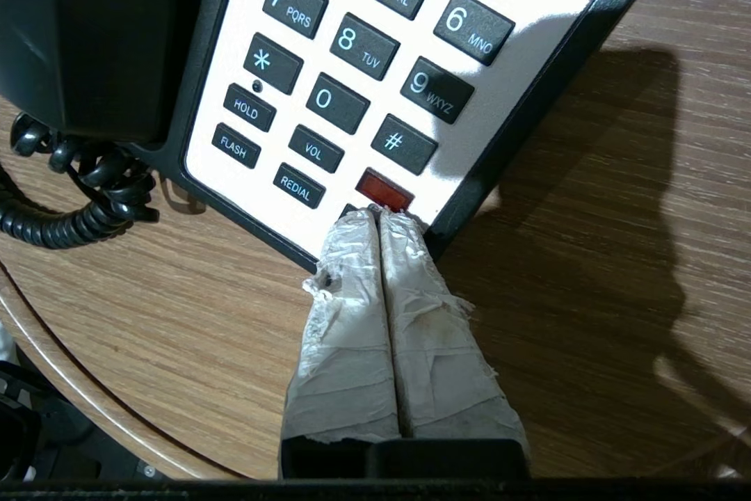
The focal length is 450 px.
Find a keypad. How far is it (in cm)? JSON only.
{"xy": [364, 46], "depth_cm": 10.0}
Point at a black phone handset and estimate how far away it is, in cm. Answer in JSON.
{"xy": [114, 179], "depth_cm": 14.8}
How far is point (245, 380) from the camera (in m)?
0.193
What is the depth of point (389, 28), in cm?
9.7
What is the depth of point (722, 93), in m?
0.113
